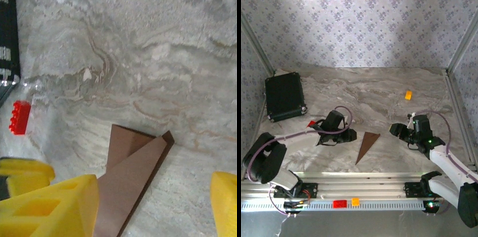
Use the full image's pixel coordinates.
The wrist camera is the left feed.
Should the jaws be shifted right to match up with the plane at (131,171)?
no
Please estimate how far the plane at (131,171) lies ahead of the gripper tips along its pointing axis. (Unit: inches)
Around 4.1 in to go.
